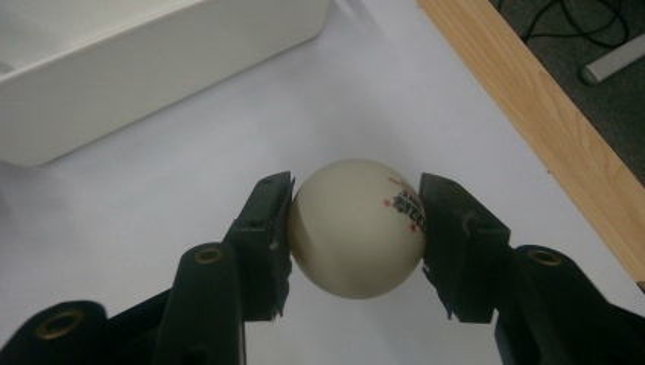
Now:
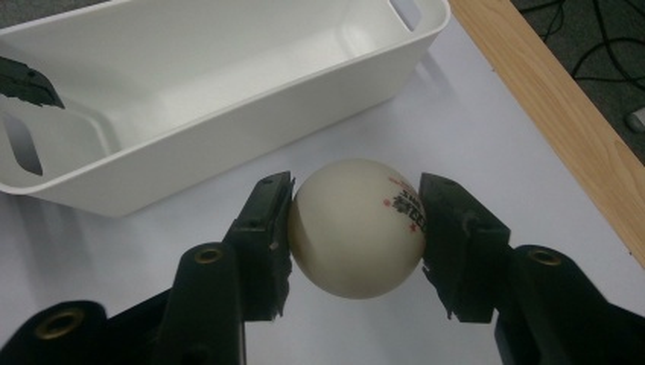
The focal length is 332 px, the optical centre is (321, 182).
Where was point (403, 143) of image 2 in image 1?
[330, 82]
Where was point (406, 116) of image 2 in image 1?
[333, 55]
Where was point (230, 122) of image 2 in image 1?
[126, 51]
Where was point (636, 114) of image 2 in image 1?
[589, 67]
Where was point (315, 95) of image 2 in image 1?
[218, 24]
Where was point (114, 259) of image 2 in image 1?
[37, 211]
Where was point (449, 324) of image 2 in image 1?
hidden
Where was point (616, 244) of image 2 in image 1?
[538, 165]
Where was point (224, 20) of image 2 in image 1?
out of view
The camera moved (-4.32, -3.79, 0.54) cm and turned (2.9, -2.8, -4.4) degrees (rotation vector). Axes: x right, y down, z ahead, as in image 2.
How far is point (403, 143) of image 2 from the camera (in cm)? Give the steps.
In image 1: (330, 82)
Lens distortion: small
Without the rotation = (330, 82) rotated by (-2.9, 2.8, 4.4) degrees = (353, 101)
Shift in x = 353 - 403 = -50 px
Pixels from centre = 353 - 321 = 32 px
Depth = (focal length * move right - pixels from centre * move ahead) / shift = (332 * (-4.32) - 32 * 0.54) / (-50) = (-1434.24 - 17.28) / (-50) = -1451.52 / (-50) = 29.0 cm
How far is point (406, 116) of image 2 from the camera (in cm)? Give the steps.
In image 1: (333, 55)
Lens distortion: small
Without the rotation = (333, 55) rotated by (-2.9, 2.8, 4.4) degrees = (358, 75)
Shift in x = 358 - 406 = -48 px
Pixels from centre = 358 - 321 = 37 px
Depth = (focal length * move right - pixels from centre * move ahead) / shift = (332 * (-4.32) - 37 * 0.54) / (-48) = (-1434.24 - 19.98) / (-48) = -1454.22 / (-48) = 30.3 cm
